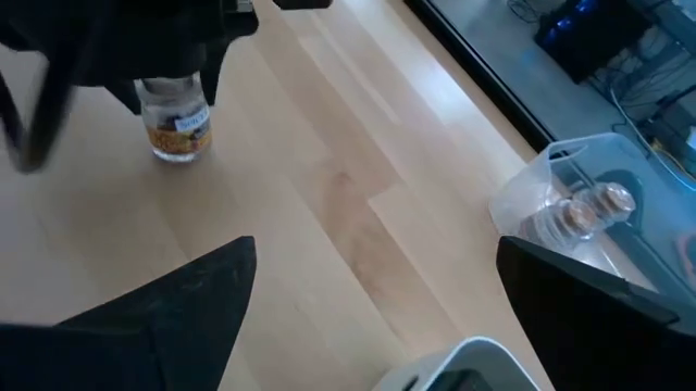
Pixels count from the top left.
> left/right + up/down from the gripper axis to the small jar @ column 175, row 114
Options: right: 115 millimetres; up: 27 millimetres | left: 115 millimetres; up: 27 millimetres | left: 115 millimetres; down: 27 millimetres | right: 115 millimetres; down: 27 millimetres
left: 115 millimetres; up: 27 millimetres
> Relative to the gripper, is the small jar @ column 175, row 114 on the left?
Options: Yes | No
Yes
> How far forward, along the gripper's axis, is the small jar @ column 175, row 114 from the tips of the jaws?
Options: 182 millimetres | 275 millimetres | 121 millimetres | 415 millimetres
121 millimetres
